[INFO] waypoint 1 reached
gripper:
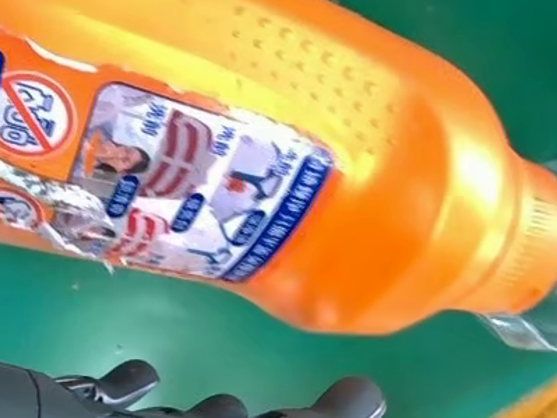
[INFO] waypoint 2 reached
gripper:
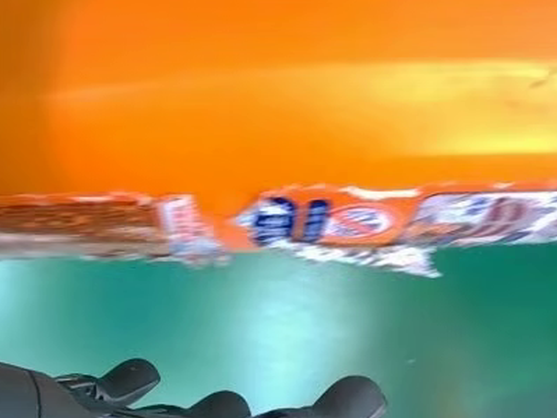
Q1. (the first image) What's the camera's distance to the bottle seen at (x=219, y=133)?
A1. 12.3 cm

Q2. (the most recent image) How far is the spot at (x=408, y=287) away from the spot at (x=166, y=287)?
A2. 11.9 cm

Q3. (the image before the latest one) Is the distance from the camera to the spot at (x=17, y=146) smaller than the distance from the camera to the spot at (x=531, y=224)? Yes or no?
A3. Yes

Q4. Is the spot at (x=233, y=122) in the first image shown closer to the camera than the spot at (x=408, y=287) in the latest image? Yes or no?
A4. Yes

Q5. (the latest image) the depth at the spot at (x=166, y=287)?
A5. 29.9 cm

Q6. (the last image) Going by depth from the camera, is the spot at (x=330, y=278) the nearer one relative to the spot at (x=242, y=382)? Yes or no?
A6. Yes

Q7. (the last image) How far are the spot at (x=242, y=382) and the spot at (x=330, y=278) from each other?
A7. 14.7 cm

